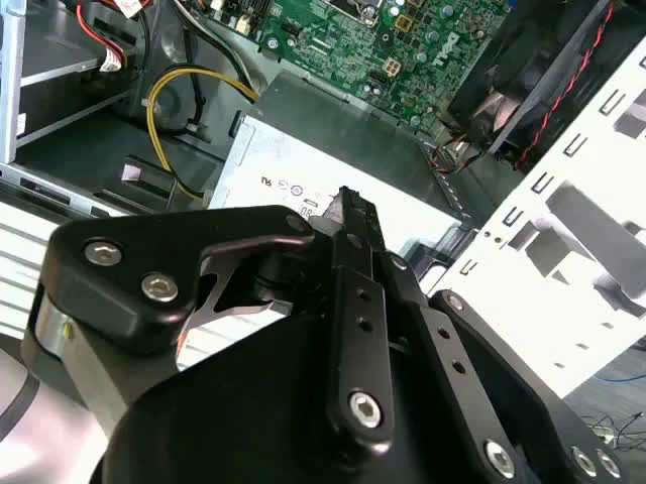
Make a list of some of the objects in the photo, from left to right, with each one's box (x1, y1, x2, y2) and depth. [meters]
open metal computer case: [0, 0, 646, 396], 0.204 m
yellow cable: [146, 68, 258, 200], 0.276 m
green motherboard: [207, 0, 510, 136], 0.311 m
black cooling fan: [449, 0, 646, 171], 0.196 m

